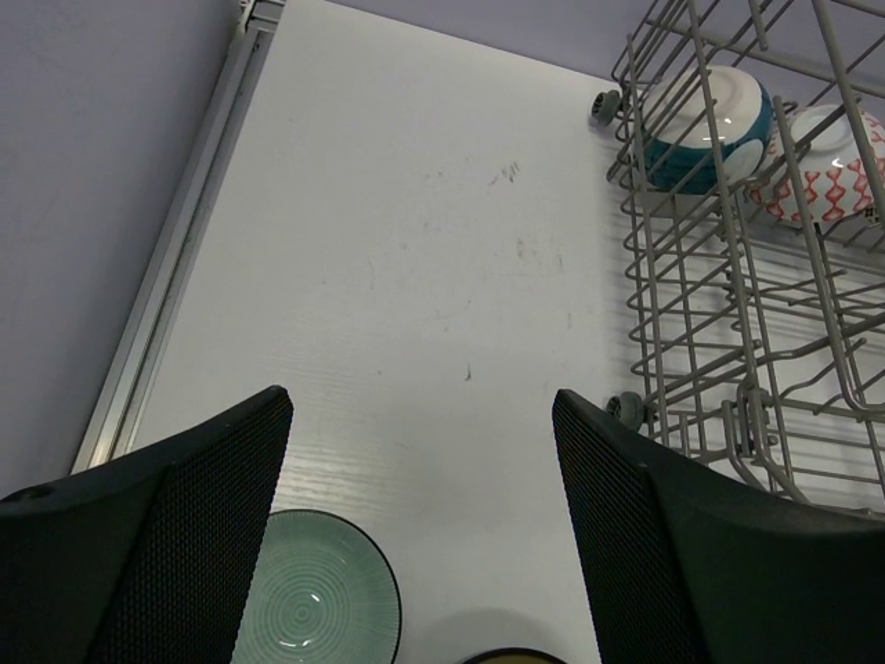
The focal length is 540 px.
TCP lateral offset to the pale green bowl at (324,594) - left by 6.1 cm
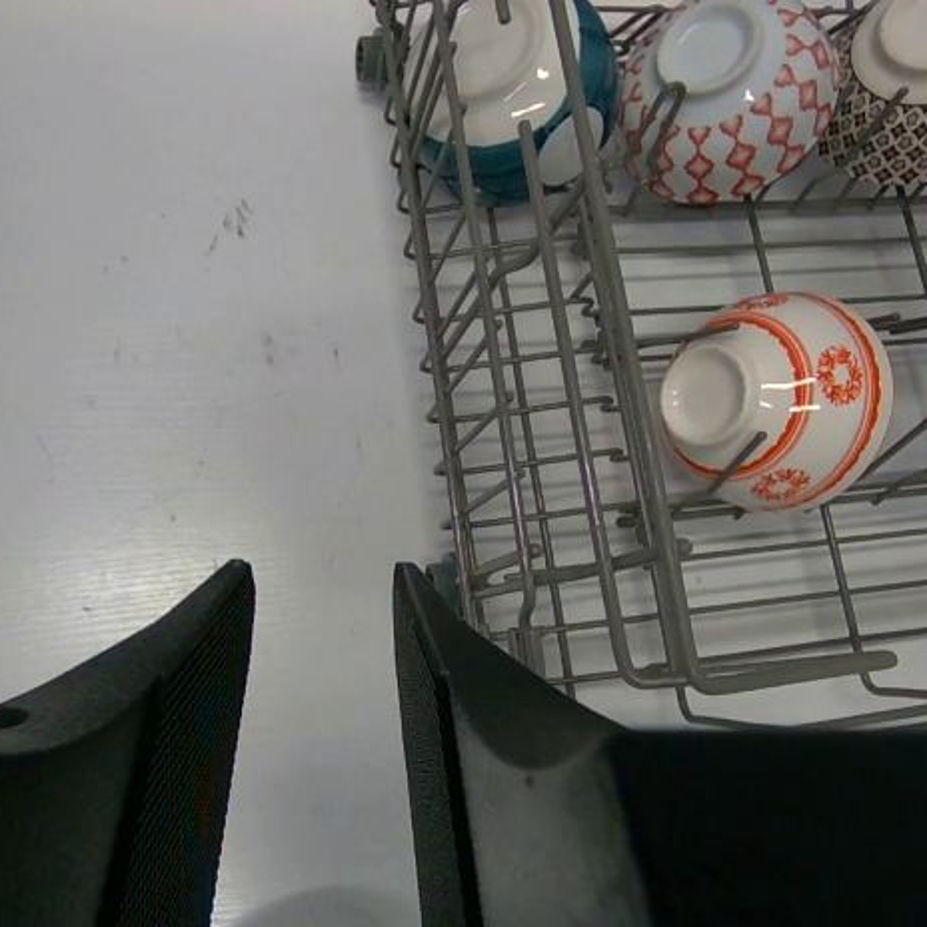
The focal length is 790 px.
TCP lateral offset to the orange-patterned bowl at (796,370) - right by 20.6 cm
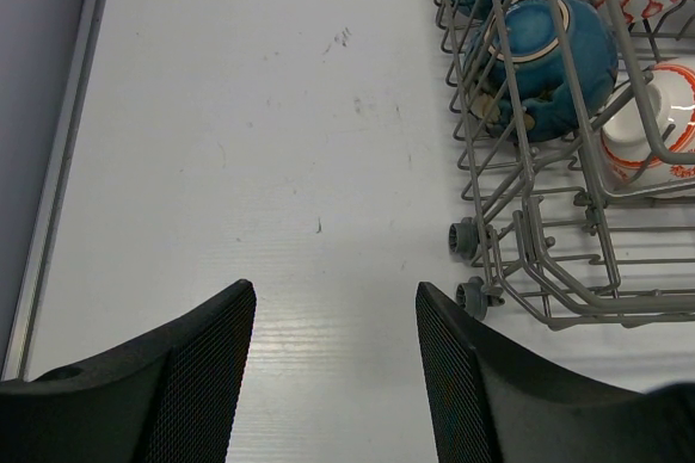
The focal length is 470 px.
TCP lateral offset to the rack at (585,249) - right by 20.9 cm
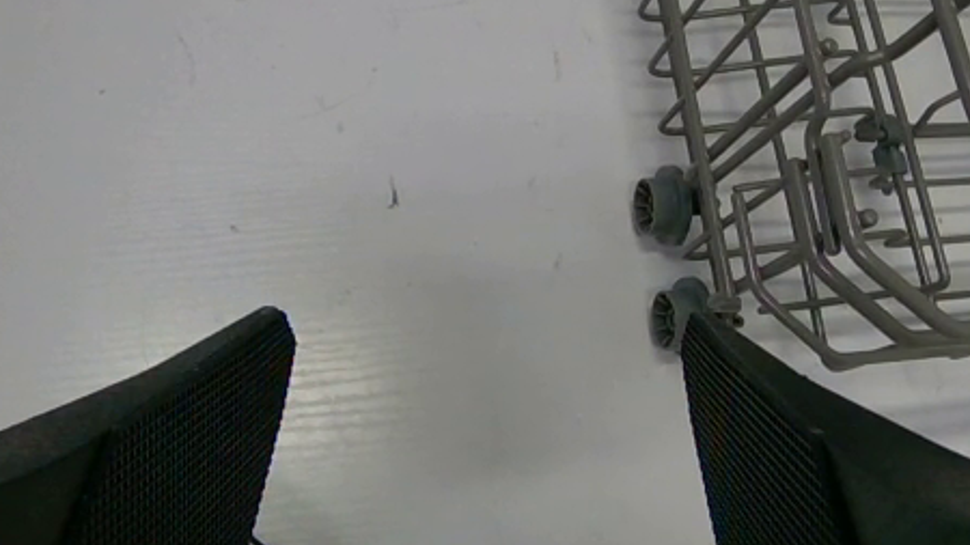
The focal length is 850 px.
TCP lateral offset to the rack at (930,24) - right by 11.6 cm
